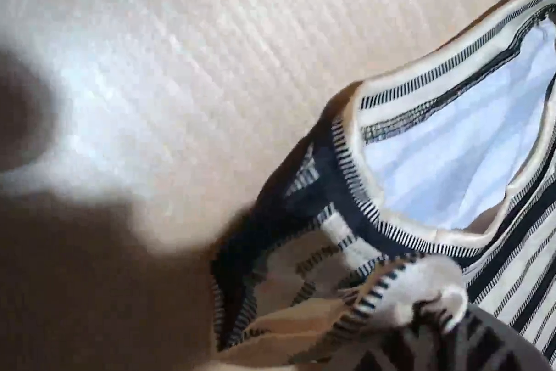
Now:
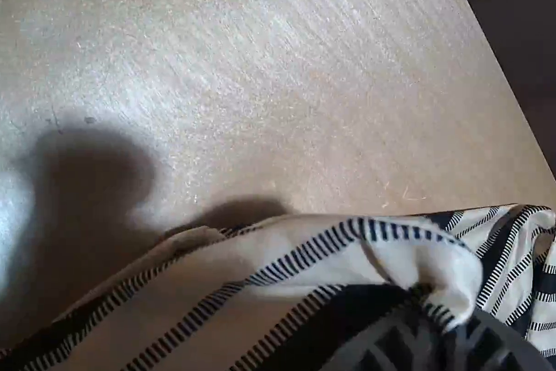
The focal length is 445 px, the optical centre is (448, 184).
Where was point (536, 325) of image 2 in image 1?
out of view
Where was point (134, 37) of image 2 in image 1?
out of view
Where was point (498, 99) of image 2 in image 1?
out of view
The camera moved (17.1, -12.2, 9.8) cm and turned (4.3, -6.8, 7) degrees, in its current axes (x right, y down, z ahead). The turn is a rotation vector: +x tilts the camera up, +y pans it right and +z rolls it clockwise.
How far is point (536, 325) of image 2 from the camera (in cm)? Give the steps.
Match in image 1: out of view, so can't triangulate
Depth by eye ≈ 27.2 cm
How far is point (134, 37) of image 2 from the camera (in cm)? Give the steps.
Match in image 1: out of view, so can't triangulate
Depth by eye ≈ 15.3 cm
